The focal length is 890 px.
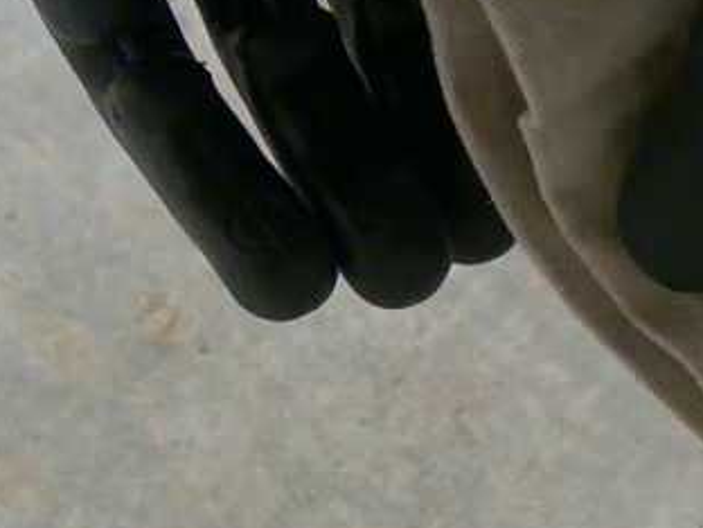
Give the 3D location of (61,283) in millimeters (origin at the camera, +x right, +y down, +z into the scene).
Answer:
(-187, 14, 616)

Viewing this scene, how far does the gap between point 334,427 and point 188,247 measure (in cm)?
15.9

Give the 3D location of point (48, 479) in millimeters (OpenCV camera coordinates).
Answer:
(-198, 143, 613)

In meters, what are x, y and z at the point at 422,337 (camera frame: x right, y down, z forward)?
(0.052, 0.053, 0.638)

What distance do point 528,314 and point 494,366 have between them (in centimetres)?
4.6

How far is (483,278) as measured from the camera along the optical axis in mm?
643

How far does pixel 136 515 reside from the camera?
0.618m

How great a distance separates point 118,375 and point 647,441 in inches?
15.29

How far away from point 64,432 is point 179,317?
10.5 cm

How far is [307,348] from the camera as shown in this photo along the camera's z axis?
2.066ft

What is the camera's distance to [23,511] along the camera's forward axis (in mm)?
612

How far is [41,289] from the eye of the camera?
61.4cm

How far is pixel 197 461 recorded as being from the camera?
2.040 ft

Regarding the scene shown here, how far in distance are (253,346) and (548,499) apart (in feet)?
0.807

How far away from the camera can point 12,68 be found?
61.5 centimetres

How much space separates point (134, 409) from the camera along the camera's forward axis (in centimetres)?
61.9

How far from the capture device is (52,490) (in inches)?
24.15

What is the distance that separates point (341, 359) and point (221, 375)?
3.22 inches
